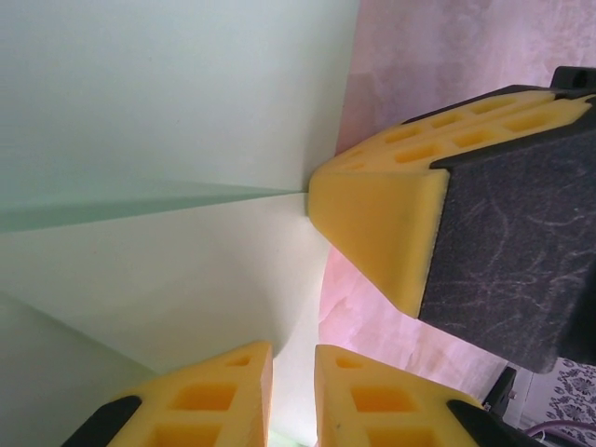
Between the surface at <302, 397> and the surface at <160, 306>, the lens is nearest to the surface at <160, 306>.
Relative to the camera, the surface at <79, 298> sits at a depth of 67 mm.
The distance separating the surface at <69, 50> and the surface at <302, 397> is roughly 121 mm.
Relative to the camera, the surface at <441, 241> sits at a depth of 65 mm.
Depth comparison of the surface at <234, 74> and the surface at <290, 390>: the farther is the surface at <290, 390>.
